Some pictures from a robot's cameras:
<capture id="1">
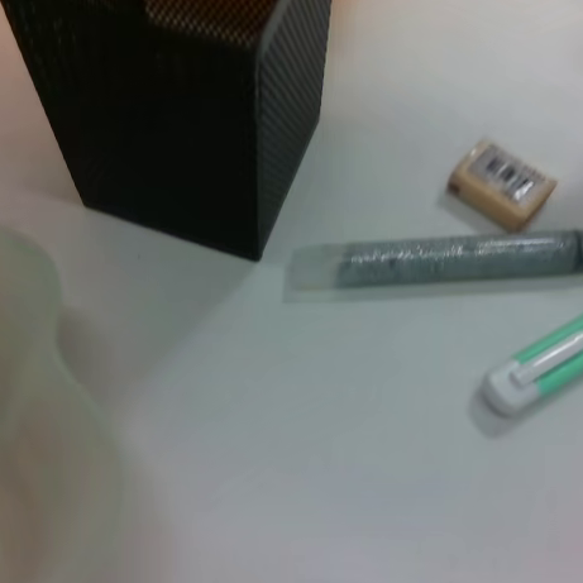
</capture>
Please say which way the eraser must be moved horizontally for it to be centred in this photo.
Left

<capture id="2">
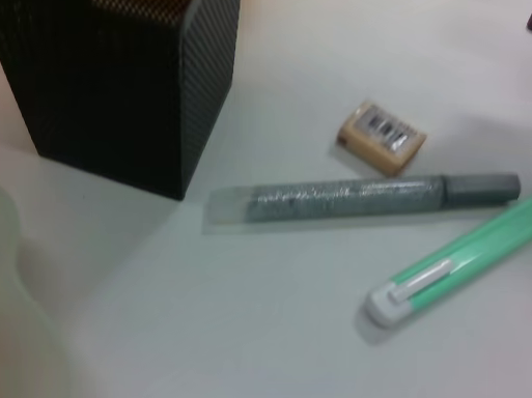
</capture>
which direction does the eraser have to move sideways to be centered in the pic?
Left

